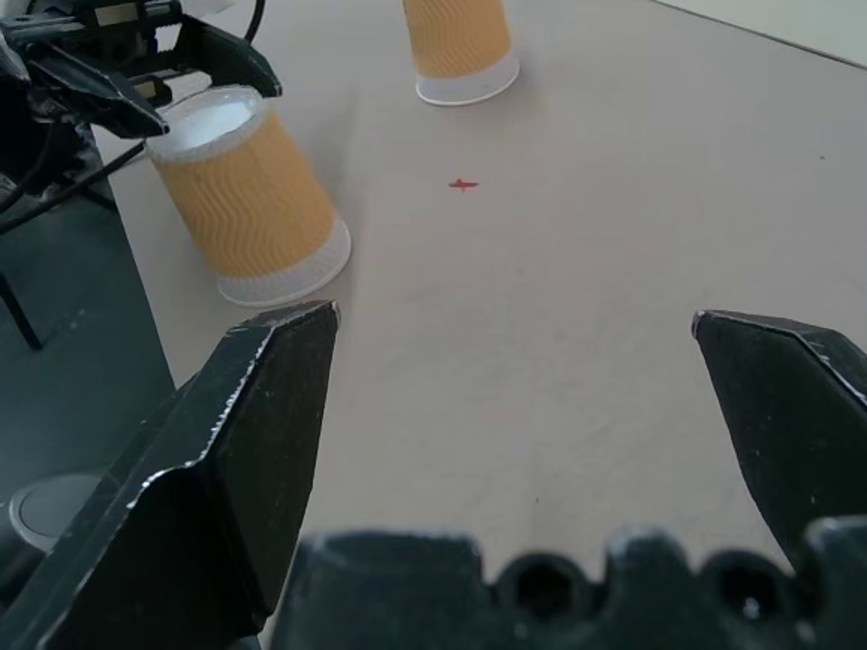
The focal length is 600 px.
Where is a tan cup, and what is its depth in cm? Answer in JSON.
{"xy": [267, 229], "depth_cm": 27.1}
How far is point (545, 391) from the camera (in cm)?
22.9
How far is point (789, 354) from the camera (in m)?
0.08
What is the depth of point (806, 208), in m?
0.27
